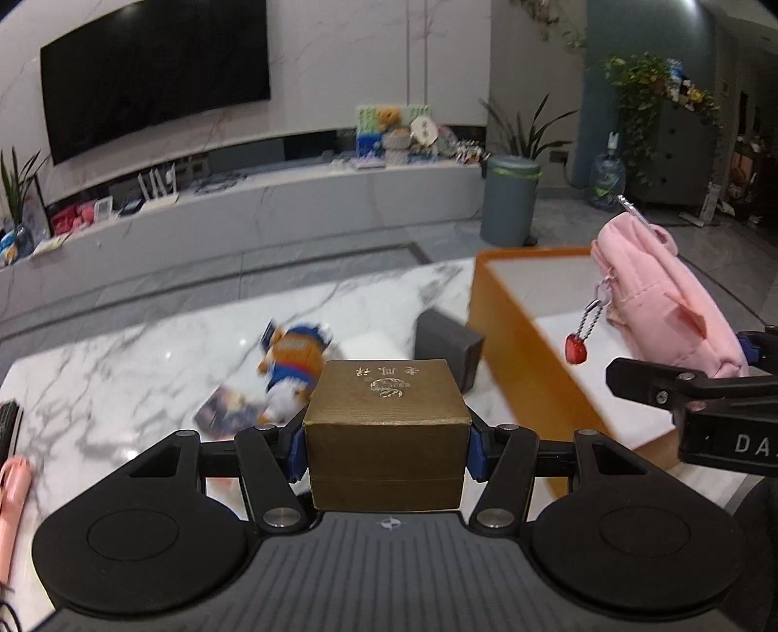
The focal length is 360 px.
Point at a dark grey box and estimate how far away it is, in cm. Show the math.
Location: (449, 340)
Opposite edges: (415, 328), (477, 367)
Span in the image = sqrt((477 - 415)**2 + (367 - 328)**2) = 73 px
Actual span ~ 7.6 cm
Depth = focal length * actual span / span in the image = 360 * 7.6 / 73 = 37.5 cm
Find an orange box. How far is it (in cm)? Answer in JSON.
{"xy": [525, 335], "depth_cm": 30.8}
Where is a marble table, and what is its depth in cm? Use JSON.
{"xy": [122, 359], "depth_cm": 41.0}
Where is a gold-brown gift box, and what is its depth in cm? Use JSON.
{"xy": [386, 427], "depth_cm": 10.8}
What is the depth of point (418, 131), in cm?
151.1
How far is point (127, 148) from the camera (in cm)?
125.1
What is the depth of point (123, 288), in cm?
129.9
